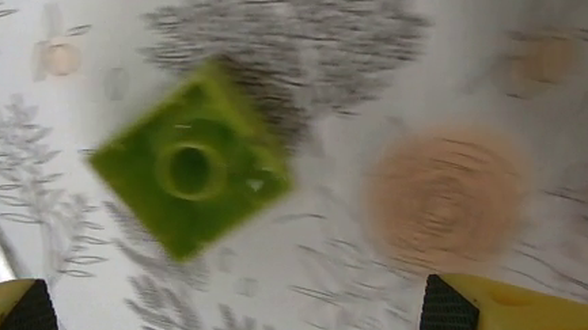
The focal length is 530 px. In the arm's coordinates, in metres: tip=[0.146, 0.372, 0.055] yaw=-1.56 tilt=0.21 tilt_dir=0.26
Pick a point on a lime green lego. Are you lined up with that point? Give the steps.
Lime green lego: pixel (200, 162)
Where the gripper would land: (243, 246)
Gap right in the image ≈ -0.009 m
Gap up in the image ≈ 0.017 m
Image right, in the arm's axes = (cos(yaw), sin(yaw)) = (cos(-1.56), sin(-1.56)) = (0.011, -1.000)
Image up, in the arm's axes = (-sin(yaw), cos(yaw)) = (1.000, 0.011)
Move = gap right * image right + gap up * image up = -0.009 * (0.011, -1.000) + 0.017 * (1.000, 0.011) = (0.017, 0.009) m
Goal = tip + move = (0.146, 0.372) + (0.017, 0.009) = (0.163, 0.381) m
Length of the move = sqrt(0.017^2 + 0.009^2) = 0.019 m
Lined up (within 0.02 m)? 0.019 < 0.02, so yes
